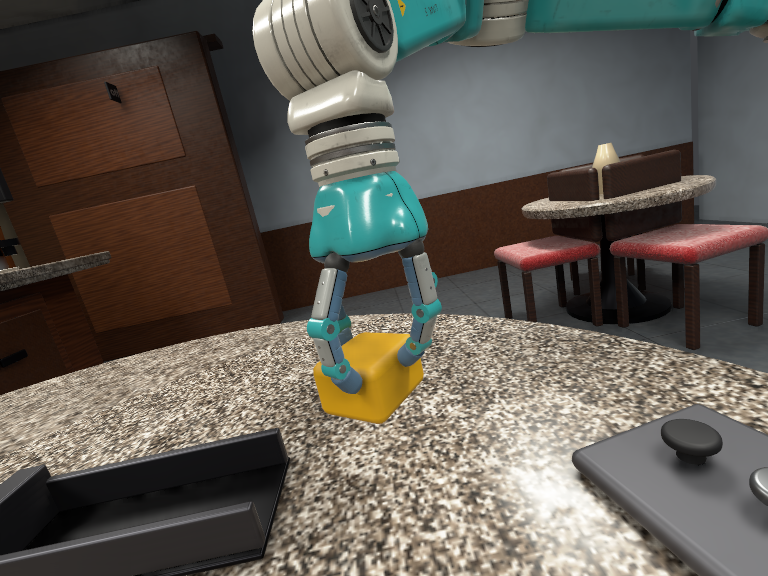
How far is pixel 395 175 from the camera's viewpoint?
0.249 m

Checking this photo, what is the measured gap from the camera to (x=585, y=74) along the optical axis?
4000mm

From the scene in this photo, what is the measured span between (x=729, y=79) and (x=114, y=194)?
6.011 meters

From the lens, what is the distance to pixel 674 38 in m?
3.971

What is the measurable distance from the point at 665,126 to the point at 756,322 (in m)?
3.127

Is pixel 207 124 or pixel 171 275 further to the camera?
pixel 171 275

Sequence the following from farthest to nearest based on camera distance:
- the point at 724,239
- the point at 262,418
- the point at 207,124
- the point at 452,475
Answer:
1. the point at 207,124
2. the point at 724,239
3. the point at 262,418
4. the point at 452,475

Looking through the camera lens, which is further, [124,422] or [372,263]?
[372,263]

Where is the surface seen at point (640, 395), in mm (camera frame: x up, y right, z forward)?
(-112, 267, 402)

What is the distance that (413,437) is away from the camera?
411mm

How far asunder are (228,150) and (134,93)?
0.870m

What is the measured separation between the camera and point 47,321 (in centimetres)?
244.8

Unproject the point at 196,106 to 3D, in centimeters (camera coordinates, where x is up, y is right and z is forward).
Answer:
(157.6, -162.8, 335.4)

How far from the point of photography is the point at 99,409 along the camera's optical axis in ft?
2.167

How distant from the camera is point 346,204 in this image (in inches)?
9.22

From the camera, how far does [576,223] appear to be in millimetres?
2349

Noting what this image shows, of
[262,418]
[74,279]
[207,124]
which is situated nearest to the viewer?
[262,418]

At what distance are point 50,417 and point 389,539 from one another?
69.4cm

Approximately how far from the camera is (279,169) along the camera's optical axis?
4.039 metres

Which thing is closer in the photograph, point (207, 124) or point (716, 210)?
point (207, 124)

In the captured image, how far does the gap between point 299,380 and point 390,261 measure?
3.709m

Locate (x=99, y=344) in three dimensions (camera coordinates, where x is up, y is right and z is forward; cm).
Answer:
(-55.3, -278.4, 378.0)

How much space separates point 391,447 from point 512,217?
13.798 ft
